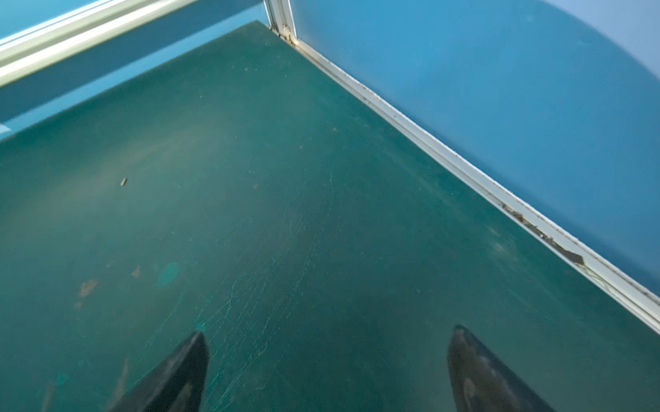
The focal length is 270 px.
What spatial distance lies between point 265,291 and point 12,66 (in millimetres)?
394

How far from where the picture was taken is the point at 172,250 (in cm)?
22.8

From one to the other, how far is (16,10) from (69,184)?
21.0 cm

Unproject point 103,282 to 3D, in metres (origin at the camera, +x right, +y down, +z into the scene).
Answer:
(-0.188, 0.058, 0.221)

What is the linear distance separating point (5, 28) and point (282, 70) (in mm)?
329

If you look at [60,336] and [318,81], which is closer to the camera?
[60,336]

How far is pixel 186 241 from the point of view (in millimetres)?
231

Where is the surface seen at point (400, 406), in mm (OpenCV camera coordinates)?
(40, 107, 162)

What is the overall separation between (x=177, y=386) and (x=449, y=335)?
0.156 meters

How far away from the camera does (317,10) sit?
374 mm

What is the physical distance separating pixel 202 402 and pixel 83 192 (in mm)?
245

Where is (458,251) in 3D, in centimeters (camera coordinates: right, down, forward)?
(9.3, 3.0, 20.1)

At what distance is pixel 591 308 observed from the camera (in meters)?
0.175

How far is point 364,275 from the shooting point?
20.1cm

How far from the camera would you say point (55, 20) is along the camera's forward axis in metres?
0.300

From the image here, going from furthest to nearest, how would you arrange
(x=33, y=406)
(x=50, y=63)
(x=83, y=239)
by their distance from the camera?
(x=50, y=63) > (x=83, y=239) > (x=33, y=406)

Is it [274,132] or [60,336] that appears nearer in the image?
[60,336]

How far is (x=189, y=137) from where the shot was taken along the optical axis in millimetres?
299

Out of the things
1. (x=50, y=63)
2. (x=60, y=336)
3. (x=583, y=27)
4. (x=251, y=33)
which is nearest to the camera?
(x=583, y=27)

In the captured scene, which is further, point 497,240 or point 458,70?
point 458,70

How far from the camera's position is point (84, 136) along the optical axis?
0.324 m

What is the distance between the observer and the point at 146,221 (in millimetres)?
247

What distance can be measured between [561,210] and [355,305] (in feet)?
0.600
